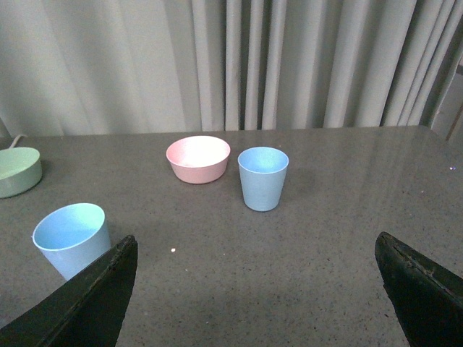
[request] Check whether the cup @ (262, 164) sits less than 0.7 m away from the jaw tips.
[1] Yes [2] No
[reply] 1
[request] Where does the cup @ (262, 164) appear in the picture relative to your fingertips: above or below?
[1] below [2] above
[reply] 2
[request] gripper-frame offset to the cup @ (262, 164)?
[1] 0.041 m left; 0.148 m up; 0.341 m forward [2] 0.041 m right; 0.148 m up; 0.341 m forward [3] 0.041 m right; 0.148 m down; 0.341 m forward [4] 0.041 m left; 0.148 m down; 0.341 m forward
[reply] 3
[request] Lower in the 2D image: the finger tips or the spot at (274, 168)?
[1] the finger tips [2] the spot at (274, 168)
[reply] 1
